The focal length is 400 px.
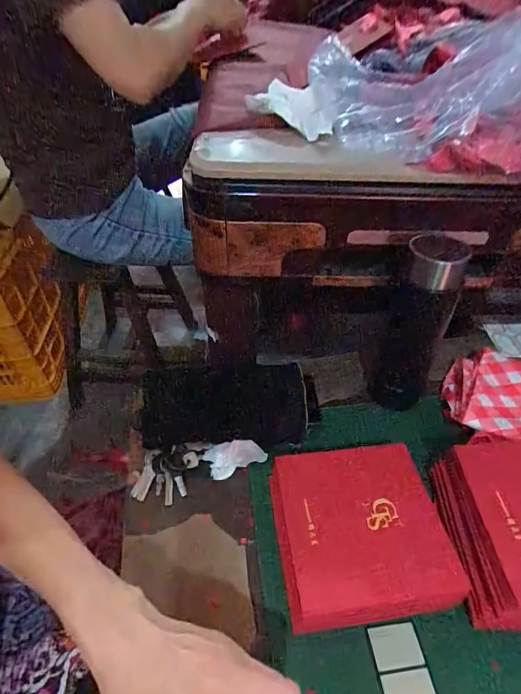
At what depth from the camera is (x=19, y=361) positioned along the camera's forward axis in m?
1.012

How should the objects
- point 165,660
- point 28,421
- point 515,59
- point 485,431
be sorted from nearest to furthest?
point 165,660 → point 515,59 → point 485,431 → point 28,421

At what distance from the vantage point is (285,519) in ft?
1.205

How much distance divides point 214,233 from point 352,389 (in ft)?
0.963

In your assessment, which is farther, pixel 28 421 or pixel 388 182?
pixel 28 421

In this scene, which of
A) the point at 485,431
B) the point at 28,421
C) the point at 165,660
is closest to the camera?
the point at 165,660

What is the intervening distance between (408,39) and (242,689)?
2.182 ft

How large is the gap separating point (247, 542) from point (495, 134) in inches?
17.35

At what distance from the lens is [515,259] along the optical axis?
0.431 meters

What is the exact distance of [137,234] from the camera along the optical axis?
732mm

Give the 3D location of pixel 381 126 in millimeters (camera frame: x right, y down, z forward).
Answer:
(122, -222, 401)

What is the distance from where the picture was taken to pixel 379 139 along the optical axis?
0.392 m

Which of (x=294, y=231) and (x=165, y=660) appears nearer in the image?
(x=165, y=660)

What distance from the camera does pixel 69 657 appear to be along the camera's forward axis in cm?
35.0

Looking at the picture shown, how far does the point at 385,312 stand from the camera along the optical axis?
0.482 meters

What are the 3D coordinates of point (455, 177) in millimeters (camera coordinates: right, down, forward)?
(177, -155, 362)

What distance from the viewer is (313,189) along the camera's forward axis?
370 mm

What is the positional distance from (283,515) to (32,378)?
36.39 inches

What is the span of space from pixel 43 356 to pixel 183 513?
31.03 inches

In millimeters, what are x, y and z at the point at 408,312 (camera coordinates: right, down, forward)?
(177, -42, 477)

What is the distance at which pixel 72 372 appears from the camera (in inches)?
40.92

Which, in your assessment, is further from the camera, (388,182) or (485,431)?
(485,431)

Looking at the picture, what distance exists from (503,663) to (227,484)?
0.277 metres
